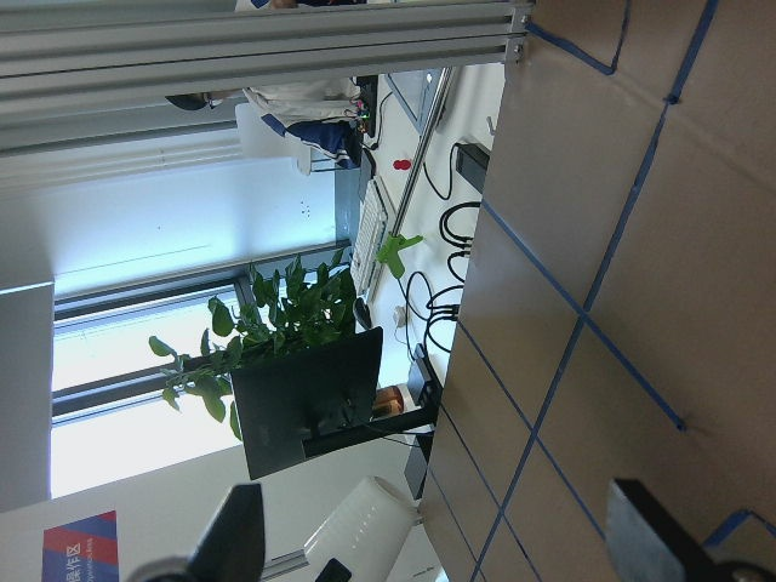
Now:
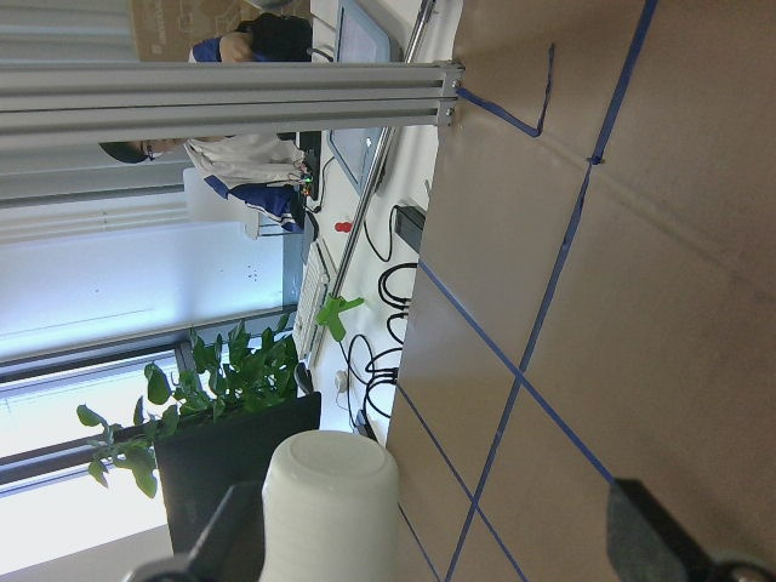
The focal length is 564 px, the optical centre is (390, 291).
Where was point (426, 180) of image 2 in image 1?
[489, 117]
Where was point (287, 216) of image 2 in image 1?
[342, 152]
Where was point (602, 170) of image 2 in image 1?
[678, 110]
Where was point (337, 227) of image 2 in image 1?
[395, 165]
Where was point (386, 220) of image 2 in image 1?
[446, 158]
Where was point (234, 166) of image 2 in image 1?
[290, 104]
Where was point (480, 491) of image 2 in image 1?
[540, 423]
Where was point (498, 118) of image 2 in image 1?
[570, 55]
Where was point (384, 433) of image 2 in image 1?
[444, 366]
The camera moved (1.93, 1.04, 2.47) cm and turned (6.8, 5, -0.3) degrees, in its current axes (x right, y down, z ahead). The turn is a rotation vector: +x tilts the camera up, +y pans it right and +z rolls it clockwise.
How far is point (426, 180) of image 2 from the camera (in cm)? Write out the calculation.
In image 1: (489, 117)
Lens distortion: small
With the camera's turn undone = (489, 117) rotated by (-6.8, -5, 0.3) degrees = (437, 190)
Parallax in x = 437 - 426 = 11 px
Pixels from centre = 437 - 390 = 47 px
Depth = (focal length × move right - pixels from centre × move ahead) / parallax = (564 × 1.93 - 47 × 2.47) / 11 = (1088.52 - 116.09) / 11 = 972.43 / 11 = 88.4 cm
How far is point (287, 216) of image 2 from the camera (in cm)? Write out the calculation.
In image 1: (342, 152)
Lens distortion: small
With the camera's turn undone = (342, 152) rotated by (-6.8, -5, 0.3) degrees = (294, 220)
Parallax in x = 294 - 287 = 7 px, too small to triangulate
Estimated depth ≈ 176.1 cm
